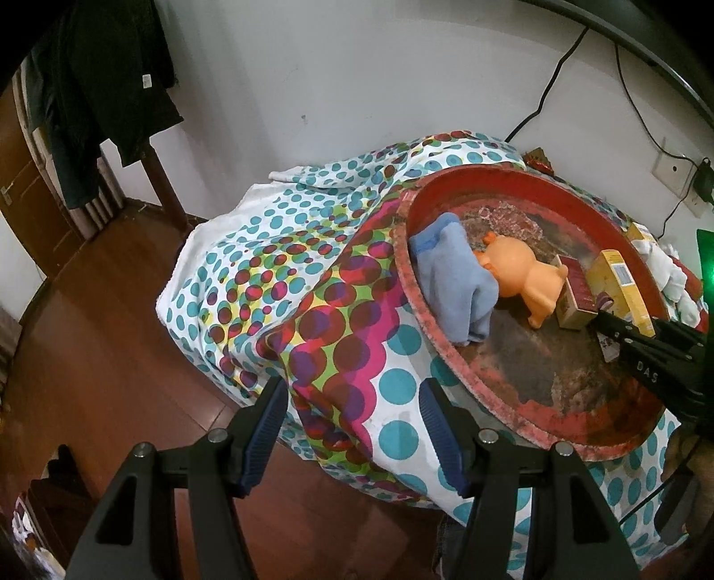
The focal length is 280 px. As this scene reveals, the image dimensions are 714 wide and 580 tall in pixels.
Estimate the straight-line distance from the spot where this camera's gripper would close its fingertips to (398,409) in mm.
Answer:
52

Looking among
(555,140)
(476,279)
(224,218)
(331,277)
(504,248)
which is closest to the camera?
(476,279)

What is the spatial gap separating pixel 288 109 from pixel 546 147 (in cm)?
56.8

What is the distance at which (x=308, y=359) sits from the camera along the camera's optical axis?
185 mm

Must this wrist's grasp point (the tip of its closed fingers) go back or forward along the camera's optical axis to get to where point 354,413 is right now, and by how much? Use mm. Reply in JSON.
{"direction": "forward", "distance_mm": 32}

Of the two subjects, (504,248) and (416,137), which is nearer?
(504,248)

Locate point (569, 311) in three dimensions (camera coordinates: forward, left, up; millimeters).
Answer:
(171, -176, -3)

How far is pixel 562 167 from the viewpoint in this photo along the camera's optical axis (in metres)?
0.34

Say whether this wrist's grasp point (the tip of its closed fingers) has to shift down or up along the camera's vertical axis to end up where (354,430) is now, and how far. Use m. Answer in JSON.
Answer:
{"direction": "down", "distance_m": 0.043}

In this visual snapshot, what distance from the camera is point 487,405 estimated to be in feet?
0.40

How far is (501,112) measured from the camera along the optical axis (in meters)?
0.33

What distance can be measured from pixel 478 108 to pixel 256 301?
48.8 centimetres

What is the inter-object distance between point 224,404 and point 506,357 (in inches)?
33.78

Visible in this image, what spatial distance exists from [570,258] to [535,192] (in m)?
0.14

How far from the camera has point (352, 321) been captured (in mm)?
201

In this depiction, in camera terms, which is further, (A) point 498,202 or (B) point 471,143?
(B) point 471,143

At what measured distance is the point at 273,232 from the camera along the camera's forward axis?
45.6cm

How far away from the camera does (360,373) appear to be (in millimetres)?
177

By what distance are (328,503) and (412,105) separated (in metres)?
0.99

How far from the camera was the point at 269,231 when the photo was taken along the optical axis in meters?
0.46

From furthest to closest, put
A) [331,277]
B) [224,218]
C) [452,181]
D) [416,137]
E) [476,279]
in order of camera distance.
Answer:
[224,218], [416,137], [452,181], [331,277], [476,279]

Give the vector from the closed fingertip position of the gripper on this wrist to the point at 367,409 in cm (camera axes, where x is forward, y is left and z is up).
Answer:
(3.3, -1.0, -2.9)

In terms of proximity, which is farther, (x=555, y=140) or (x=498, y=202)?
(x=555, y=140)

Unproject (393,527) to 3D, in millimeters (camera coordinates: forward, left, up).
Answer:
(590, -116, -626)

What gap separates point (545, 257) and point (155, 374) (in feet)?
3.90

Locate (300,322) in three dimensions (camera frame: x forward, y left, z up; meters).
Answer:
(0.202, 0.039, -0.011)

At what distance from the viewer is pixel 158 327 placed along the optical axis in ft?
3.13
